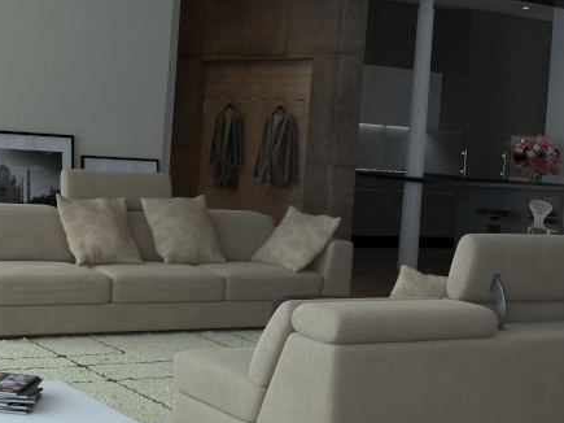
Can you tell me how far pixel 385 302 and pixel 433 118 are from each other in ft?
35.4

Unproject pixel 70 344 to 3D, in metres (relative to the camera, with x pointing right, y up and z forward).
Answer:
(-1.17, -0.74, 6.37)

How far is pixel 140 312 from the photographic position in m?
6.80

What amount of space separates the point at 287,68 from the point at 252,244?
3636 mm

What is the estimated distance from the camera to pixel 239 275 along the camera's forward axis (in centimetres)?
722

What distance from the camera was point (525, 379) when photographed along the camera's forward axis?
4381 millimetres

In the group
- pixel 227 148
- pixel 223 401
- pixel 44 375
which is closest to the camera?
pixel 223 401

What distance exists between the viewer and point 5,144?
8.47 m

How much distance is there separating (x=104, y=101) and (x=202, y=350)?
468 centimetres

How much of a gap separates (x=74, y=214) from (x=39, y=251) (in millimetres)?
308

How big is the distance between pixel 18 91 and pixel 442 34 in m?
7.48

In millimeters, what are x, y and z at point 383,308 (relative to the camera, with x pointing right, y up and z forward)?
(344, -328, 4027)

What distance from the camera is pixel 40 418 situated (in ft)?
13.6

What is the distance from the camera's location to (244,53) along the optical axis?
1155 centimetres

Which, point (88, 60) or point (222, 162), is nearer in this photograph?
point (88, 60)

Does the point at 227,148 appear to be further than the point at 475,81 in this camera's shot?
No

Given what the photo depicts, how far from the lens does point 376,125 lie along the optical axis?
14669mm

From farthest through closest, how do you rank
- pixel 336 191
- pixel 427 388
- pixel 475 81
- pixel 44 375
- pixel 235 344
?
1. pixel 475 81
2. pixel 336 191
3. pixel 235 344
4. pixel 44 375
5. pixel 427 388

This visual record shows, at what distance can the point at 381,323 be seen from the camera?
3.94 m

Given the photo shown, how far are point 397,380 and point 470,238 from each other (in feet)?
2.33

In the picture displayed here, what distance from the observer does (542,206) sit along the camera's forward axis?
12139 millimetres

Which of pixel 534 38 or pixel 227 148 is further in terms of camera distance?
pixel 534 38

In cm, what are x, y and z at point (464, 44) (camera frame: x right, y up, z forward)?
(228, 209, 1447)
